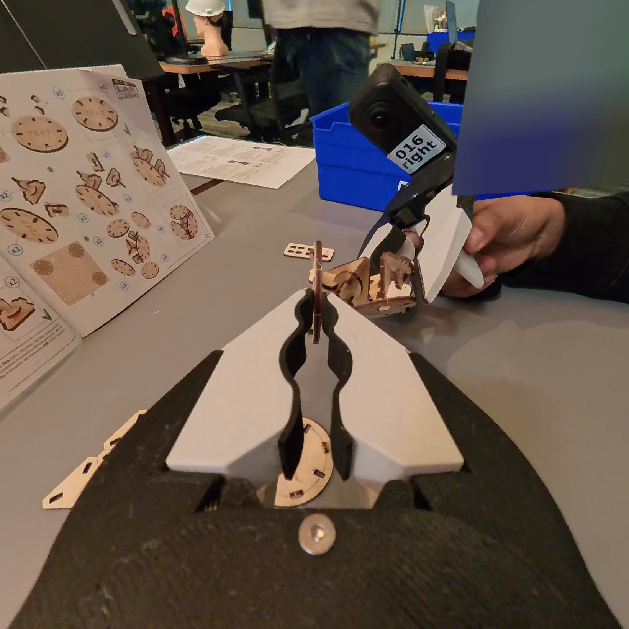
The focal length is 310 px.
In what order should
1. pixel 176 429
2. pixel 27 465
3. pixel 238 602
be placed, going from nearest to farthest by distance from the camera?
pixel 238 602 < pixel 176 429 < pixel 27 465

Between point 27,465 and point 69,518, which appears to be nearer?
point 69,518

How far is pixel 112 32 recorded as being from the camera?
30.3cm

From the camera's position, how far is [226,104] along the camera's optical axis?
3220mm

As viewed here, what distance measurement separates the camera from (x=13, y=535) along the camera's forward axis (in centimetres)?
15.5

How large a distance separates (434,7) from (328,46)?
134.1cm

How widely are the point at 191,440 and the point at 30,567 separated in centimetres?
16.0

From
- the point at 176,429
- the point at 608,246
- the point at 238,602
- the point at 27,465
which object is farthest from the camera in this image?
the point at 608,246

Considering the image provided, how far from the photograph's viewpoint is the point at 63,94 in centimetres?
25.0

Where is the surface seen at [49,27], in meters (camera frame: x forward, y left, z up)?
(0.259, 0.210, 0.228)

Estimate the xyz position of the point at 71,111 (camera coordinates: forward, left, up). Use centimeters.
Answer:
(25.4, 19.1, 15.9)

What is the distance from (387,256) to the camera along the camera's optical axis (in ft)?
0.563

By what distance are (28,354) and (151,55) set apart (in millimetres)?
321

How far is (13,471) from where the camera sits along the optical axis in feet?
0.584

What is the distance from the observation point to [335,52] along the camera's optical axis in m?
1.205

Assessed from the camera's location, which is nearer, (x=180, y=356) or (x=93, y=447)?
(x=93, y=447)

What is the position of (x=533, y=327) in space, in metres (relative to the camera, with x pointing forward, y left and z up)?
(0.267, -0.193, -0.012)

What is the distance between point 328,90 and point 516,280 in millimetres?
1345

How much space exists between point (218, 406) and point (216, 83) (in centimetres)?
283.5

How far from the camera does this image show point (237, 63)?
75.90 inches

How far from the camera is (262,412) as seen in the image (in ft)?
0.248

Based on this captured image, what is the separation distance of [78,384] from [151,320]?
0.071 metres

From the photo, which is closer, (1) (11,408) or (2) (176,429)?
(2) (176,429)
